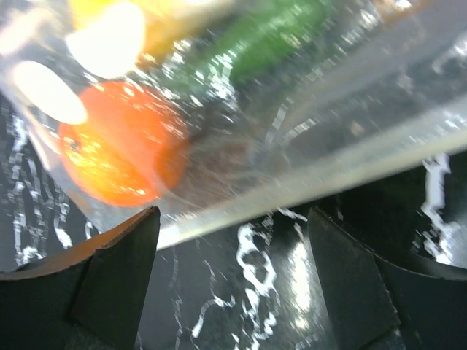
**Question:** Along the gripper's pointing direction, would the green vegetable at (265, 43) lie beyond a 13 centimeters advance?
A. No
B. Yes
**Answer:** A. No

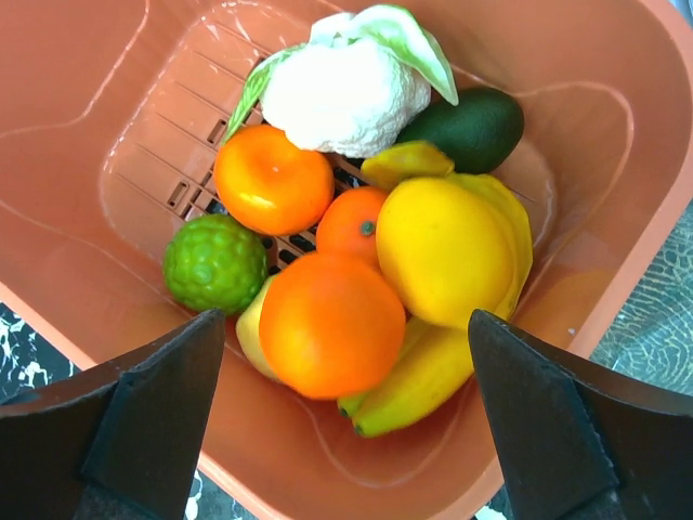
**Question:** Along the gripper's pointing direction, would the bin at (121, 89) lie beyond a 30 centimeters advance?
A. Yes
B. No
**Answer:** B. No

